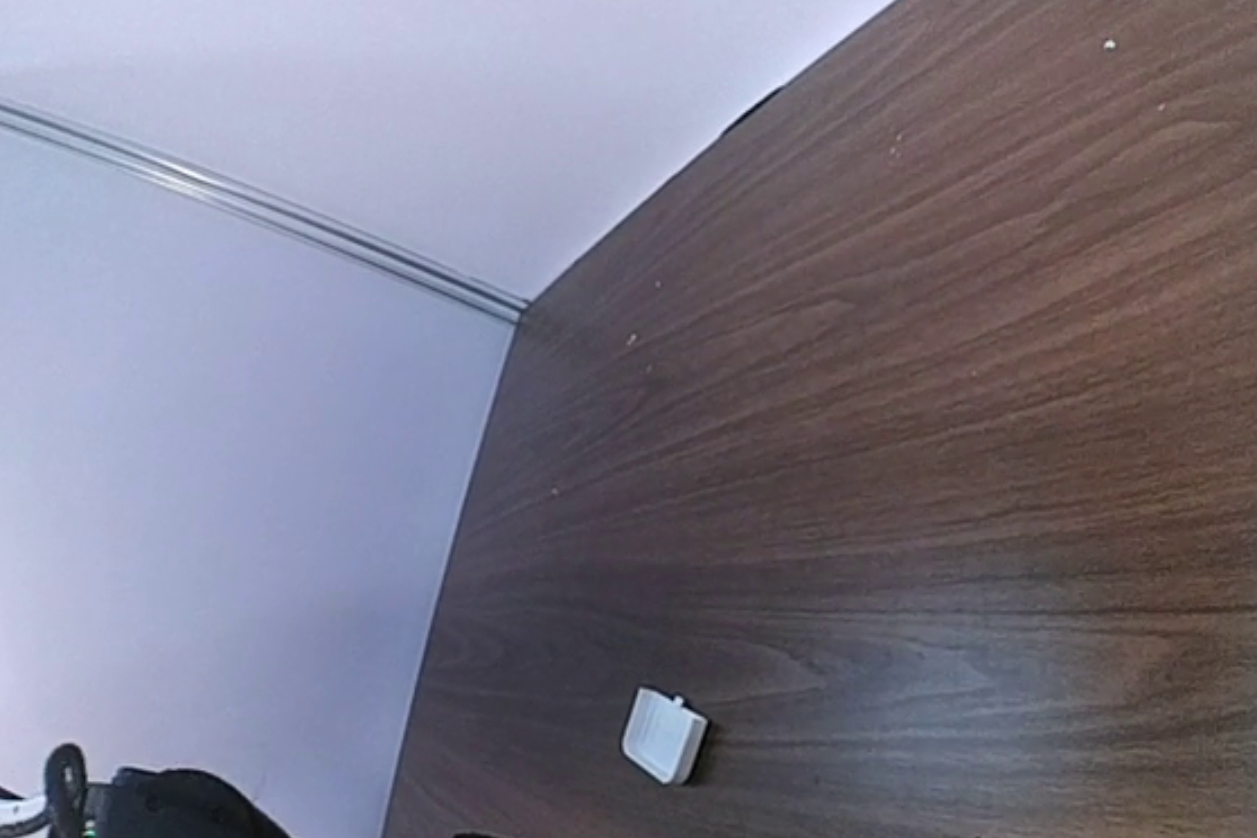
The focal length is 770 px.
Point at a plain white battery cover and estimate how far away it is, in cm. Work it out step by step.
Location: (663, 737)
Opposite edges: (650, 773), (676, 696)
Span in pixels = √((676 − 650)² + (773 − 696)²) = 81 px
Real span ≈ 4.2 cm
Depth = focal length × real span / span in pixels = 770 × 4.2 / 81 = 39.9 cm
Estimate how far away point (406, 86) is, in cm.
64.0
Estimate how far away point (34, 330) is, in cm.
70.5
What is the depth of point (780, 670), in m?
0.326
